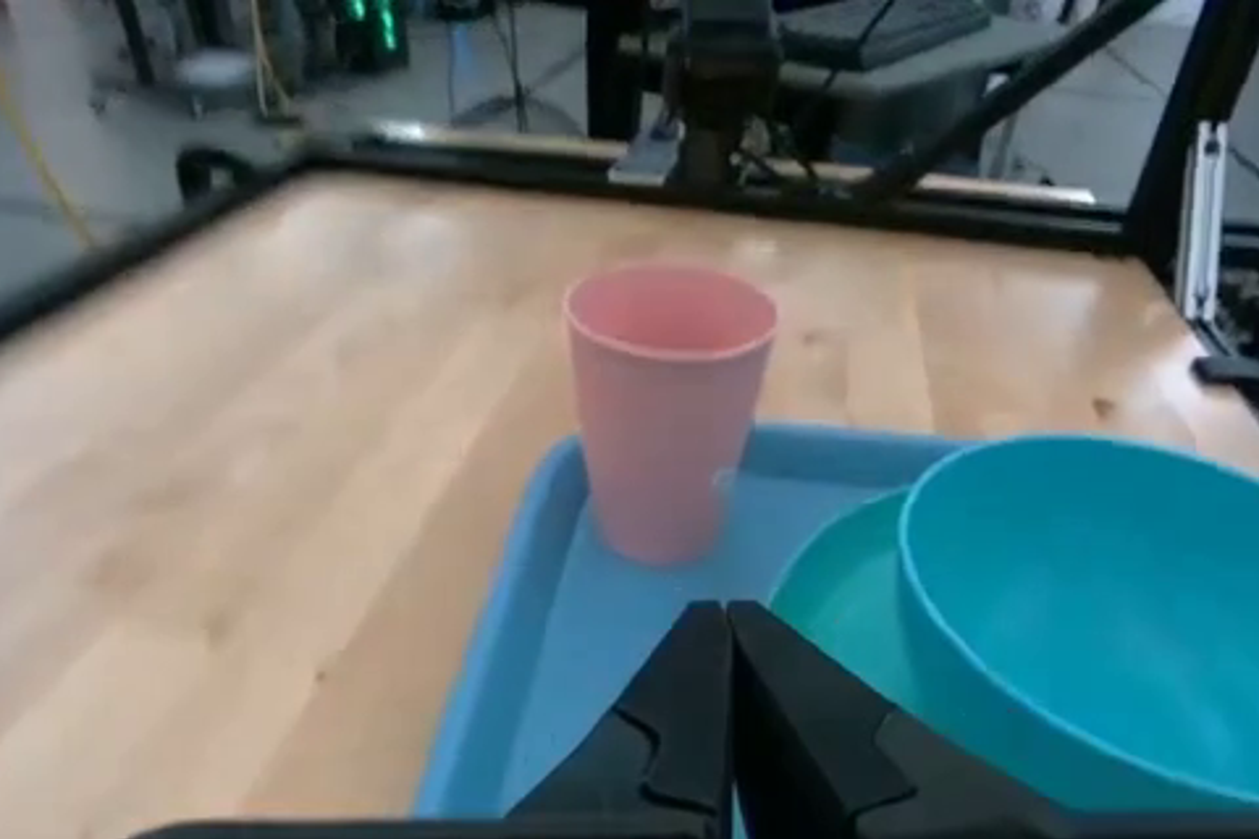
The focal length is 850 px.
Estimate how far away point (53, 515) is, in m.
0.36
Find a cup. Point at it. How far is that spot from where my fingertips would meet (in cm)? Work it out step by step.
Where the fingertips would meet: pixel (715, 630), depth ≈ 11.0 cm
Cup: pixel (670, 407), depth ≈ 29.7 cm
Ahead = object depth − fingertip depth = 29.7 − 11.0 = 18.7 cm
Right of the fingertips ≈ 0.2 cm
Down from the fingertips ≈ -4.5 cm
Distance = √(ahead² + right² + down²) = √(18.7² + 0.2² + (-4.5)²) = 19.2 cm
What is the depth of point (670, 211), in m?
0.70
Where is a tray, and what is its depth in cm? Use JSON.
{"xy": [552, 617], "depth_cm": 32.4}
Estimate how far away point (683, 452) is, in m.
0.31
